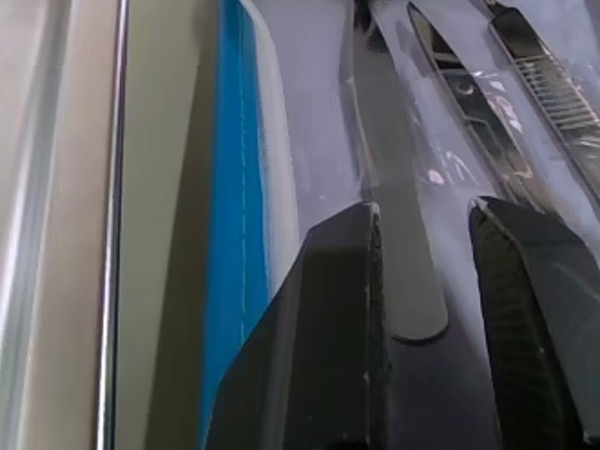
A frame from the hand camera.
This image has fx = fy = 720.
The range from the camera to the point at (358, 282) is 7.6 cm.
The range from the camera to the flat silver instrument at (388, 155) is 13.0 cm.
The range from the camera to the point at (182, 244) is 13.6 cm.
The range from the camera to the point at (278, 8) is 16.9 cm.
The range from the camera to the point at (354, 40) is 15.7 cm.
